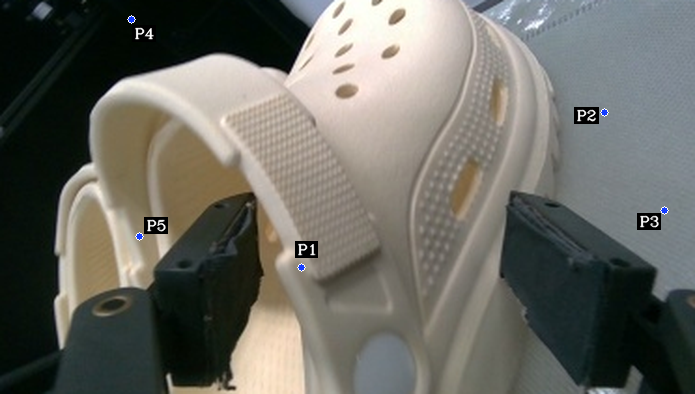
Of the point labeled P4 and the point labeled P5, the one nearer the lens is the point labeled P5.
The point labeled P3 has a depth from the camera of 4.5 inches.
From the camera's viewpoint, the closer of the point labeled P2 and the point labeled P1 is the point labeled P1.
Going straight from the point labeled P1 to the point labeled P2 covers 5.1 inches.
